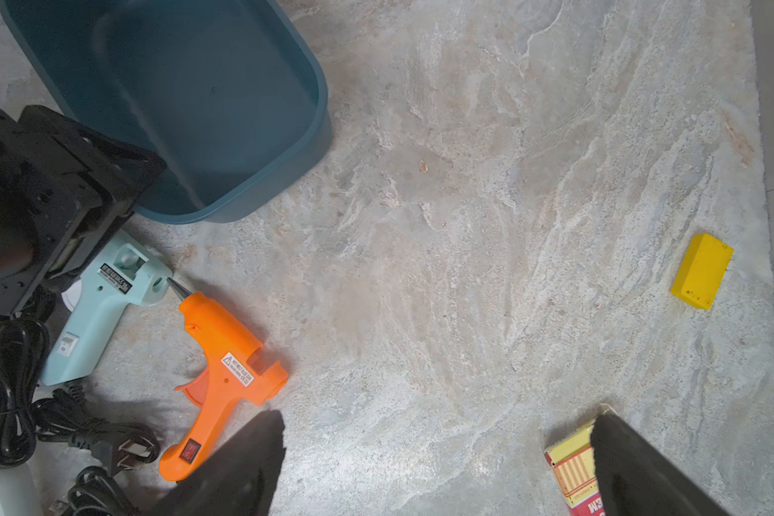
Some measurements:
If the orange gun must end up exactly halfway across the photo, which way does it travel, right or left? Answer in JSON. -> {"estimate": "right"}
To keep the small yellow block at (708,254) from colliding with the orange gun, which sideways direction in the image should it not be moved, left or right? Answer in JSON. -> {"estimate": "left"}
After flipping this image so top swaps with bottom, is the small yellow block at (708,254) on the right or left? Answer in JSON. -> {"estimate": "right"}
